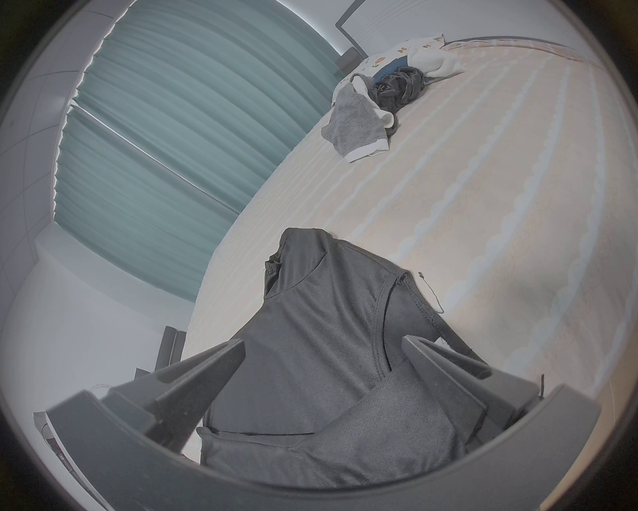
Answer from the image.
The point at 185,214 sits 145 cm from the camera.
The point at 439,295 sits 14 cm from the camera.
Given the point at 265,158 and the point at 296,403, the farther one from the lens is the point at 265,158.
Comparing the point at 423,158 and the point at 401,315, the smaller distance from the camera belongs to the point at 401,315.
The point at 185,214 and the point at 439,295 sit about 200 cm from each other.
The camera sees the point at 393,204 at a depth of 23 cm.
